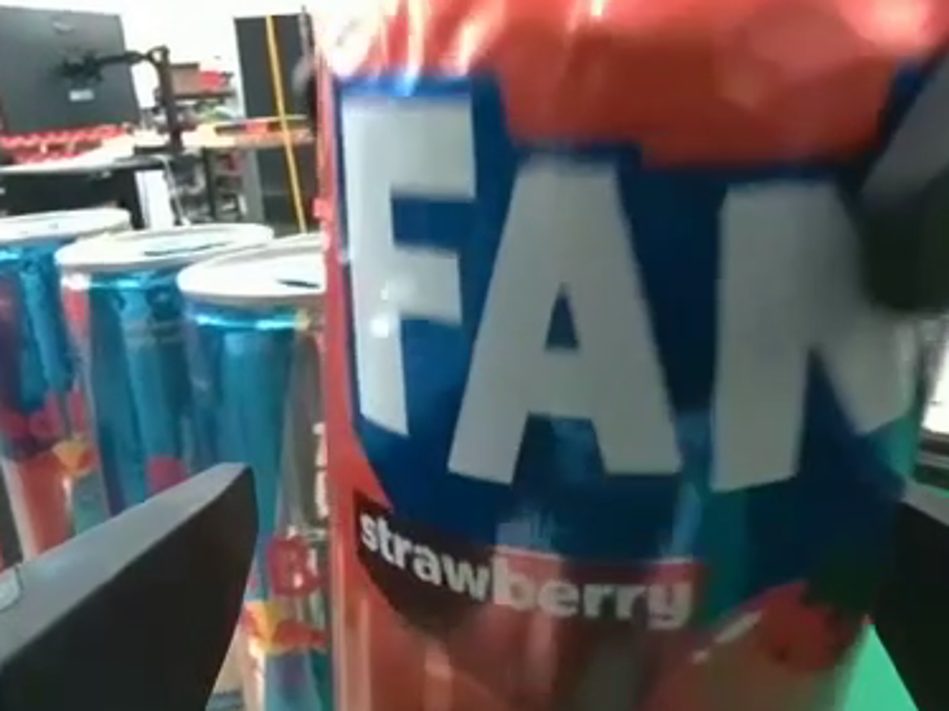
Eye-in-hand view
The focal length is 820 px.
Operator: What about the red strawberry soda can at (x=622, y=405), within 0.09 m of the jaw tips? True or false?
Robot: true
